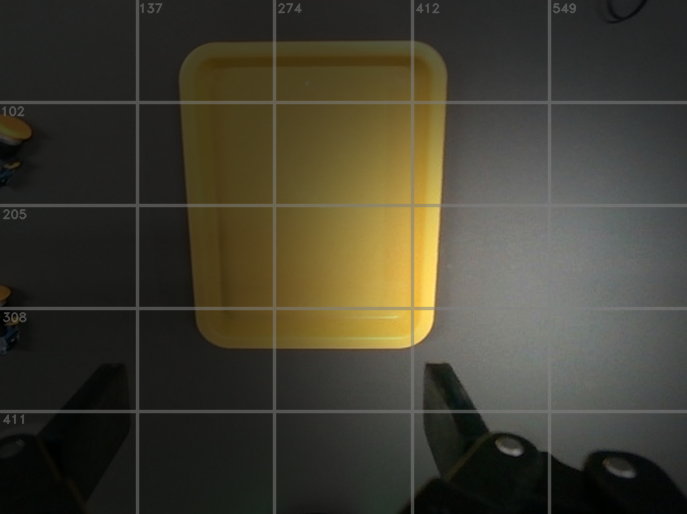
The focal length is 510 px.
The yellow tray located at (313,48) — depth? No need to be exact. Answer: 50 centimetres
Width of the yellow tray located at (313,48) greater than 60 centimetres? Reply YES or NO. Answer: NO
